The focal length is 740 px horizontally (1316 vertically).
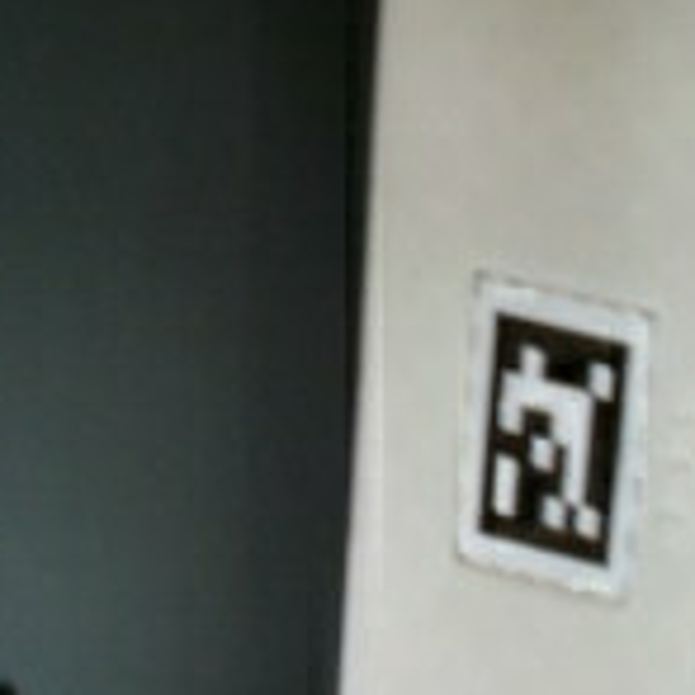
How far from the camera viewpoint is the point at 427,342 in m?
0.11

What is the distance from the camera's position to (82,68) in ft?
0.47

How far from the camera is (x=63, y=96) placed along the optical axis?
0.468ft

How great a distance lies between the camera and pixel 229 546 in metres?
0.15

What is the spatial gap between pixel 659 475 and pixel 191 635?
0.09m

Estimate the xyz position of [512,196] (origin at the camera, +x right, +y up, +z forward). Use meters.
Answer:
(0.024, 0.012, 0.109)

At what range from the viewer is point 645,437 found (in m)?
0.11

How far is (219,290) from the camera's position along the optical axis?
0.474ft

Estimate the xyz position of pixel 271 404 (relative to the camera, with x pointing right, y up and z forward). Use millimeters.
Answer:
(-15, -6, 146)

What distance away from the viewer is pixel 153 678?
0.15 metres

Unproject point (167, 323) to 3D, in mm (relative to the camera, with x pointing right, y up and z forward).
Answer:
(-35, 3, 146)

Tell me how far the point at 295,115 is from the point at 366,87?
1.4cm

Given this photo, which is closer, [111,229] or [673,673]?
[673,673]

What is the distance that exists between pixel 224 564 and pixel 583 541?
0.237ft

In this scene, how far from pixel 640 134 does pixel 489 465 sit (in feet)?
0.11

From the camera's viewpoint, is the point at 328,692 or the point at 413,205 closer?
the point at 413,205

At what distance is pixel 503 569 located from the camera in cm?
11.5

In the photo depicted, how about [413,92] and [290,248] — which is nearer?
[413,92]

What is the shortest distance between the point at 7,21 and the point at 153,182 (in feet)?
0.10

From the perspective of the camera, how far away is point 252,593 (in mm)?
151

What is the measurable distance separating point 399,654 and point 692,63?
65mm
